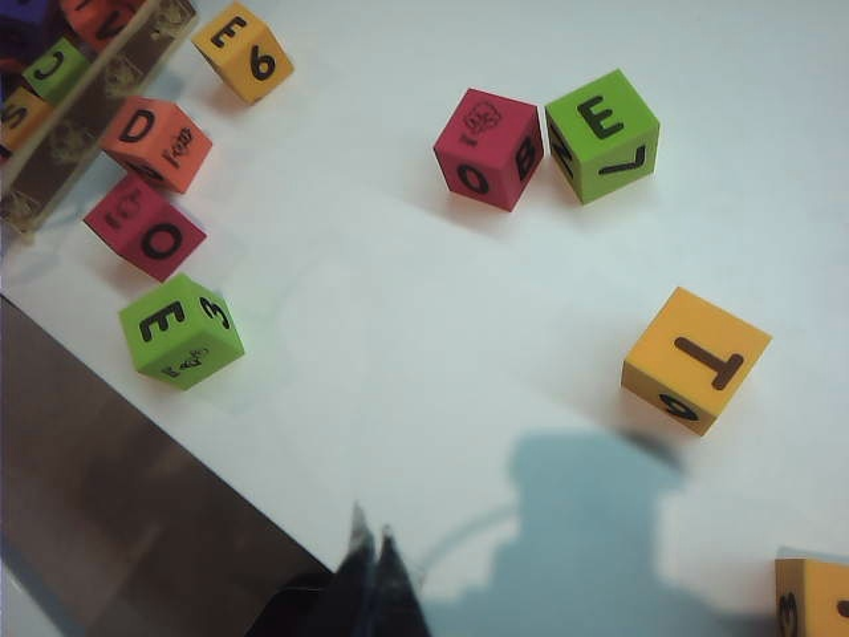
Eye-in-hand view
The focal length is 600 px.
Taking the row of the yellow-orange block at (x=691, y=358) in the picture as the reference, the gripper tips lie below it.
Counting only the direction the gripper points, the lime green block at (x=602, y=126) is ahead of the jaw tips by 31.1 cm.
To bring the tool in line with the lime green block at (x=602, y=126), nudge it right.
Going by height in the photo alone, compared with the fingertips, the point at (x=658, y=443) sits higher.
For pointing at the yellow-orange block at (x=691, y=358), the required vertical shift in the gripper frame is down.
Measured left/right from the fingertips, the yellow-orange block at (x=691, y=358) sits 13.4 cm right.
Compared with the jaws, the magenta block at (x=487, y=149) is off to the right.
